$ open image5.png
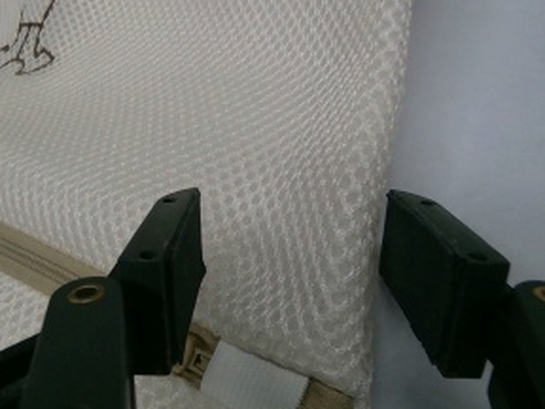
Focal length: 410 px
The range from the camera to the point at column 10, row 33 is 0.209 m.
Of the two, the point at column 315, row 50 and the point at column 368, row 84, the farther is the point at column 315, row 50.
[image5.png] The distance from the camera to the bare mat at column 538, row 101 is 0.130 m.
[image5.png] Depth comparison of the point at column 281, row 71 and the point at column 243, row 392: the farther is the point at column 281, row 71.
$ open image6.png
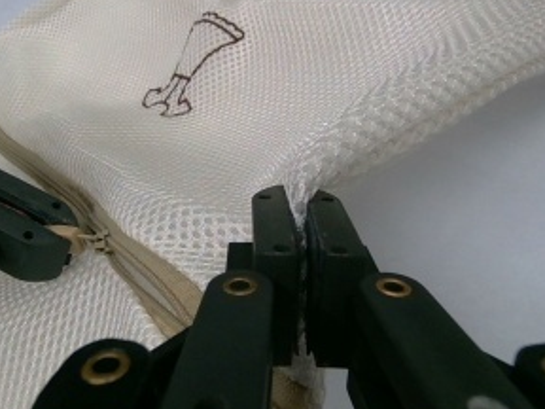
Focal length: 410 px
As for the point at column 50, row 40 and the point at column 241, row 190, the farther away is the point at column 50, row 40.
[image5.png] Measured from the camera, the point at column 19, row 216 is 0.147 m away.
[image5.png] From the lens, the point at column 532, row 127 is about 0.126 m away.
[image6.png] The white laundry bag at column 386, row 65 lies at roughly 0.197 m from the camera.
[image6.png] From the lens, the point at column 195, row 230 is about 0.126 m away.
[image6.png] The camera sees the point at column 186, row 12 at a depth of 0.283 m.
